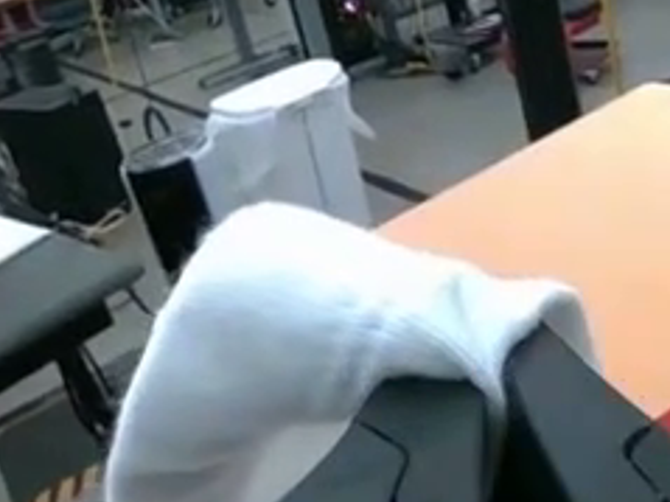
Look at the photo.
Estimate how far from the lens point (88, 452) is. 2.31 m
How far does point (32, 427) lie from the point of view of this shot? 2.48 m
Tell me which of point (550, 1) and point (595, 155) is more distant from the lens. point (550, 1)
